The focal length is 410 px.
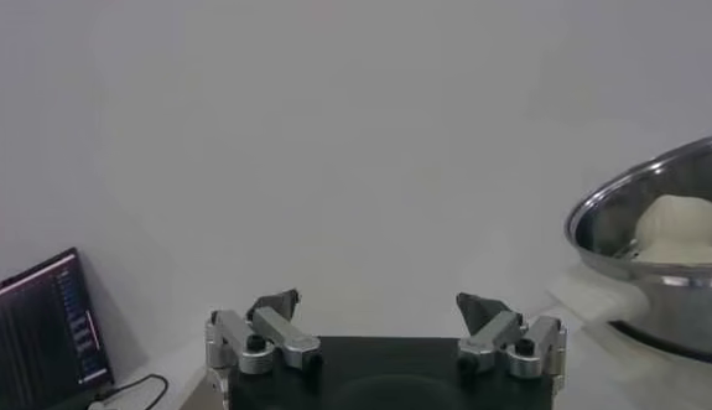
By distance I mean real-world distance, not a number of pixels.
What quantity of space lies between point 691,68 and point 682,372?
0.52m

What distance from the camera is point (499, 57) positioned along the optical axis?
0.63 metres

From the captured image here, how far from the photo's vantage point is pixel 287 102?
0.67 meters

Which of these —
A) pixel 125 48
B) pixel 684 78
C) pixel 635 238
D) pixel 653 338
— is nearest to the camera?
pixel 653 338

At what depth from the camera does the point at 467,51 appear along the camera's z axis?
634mm

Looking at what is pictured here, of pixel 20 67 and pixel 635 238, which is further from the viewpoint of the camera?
pixel 20 67

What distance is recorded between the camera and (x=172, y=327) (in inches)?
29.64

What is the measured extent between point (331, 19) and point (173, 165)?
1.186 feet

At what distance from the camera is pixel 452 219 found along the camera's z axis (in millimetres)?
681

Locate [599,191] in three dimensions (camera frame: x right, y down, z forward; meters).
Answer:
(0.282, -0.016, 0.462)

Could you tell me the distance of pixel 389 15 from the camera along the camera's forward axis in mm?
635

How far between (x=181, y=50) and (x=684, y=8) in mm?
784

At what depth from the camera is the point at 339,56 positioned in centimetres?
65.3

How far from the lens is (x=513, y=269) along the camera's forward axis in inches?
27.01

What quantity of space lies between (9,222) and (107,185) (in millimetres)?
208

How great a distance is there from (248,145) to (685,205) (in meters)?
0.60

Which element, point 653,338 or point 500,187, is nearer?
point 653,338

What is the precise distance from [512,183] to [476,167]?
0.07 meters

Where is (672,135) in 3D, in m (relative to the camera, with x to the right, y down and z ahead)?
(0.500, -0.109, 0.624)

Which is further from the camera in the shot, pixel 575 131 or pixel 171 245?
pixel 171 245

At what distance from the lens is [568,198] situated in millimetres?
661

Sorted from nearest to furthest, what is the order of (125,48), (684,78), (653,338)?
(653,338)
(684,78)
(125,48)

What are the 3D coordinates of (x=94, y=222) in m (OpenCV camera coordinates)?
(-0.468, 0.031, 0.734)
